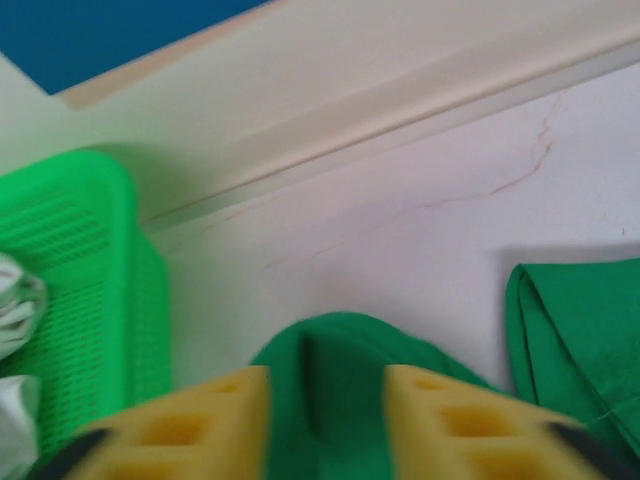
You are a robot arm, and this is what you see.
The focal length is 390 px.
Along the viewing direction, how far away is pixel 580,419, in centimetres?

20.4

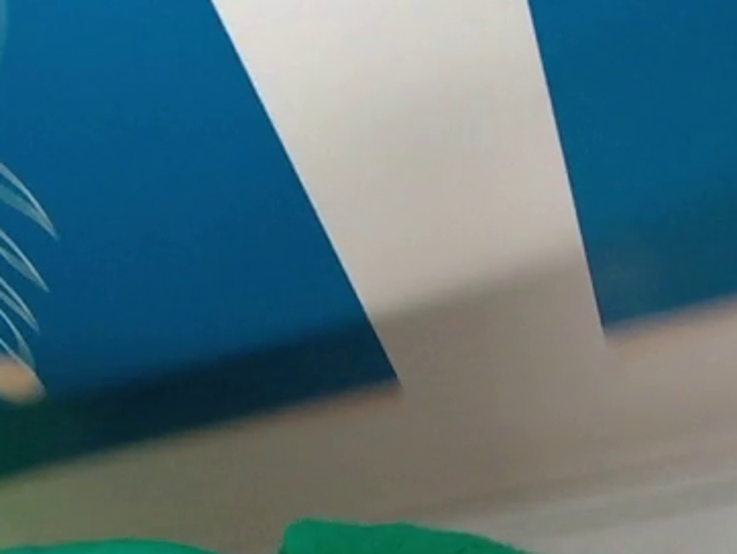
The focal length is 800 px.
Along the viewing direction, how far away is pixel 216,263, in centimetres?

43.2

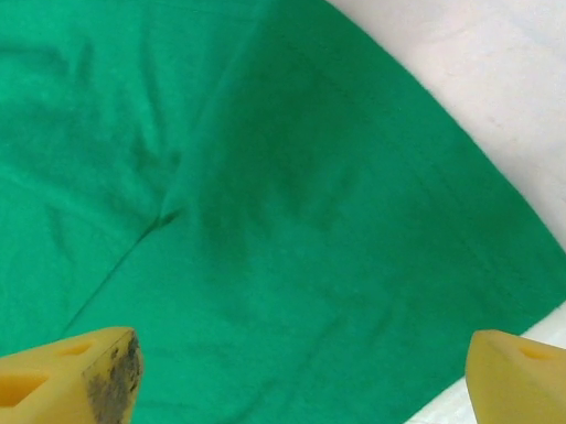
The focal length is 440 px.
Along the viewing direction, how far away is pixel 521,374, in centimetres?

7.2

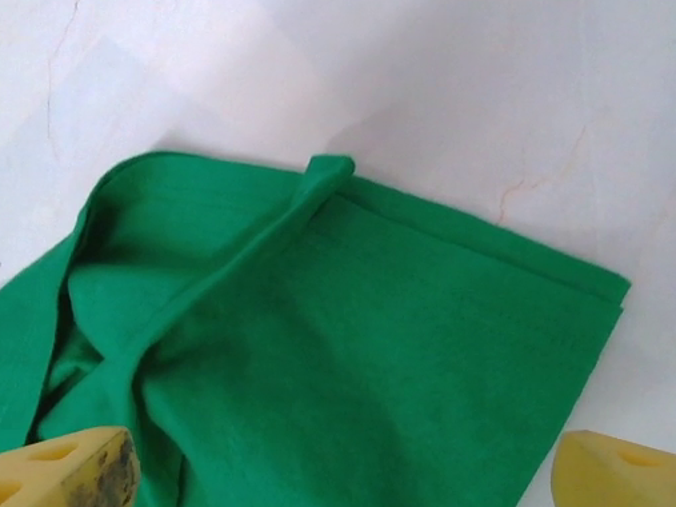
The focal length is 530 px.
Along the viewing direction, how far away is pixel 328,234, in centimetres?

19.3

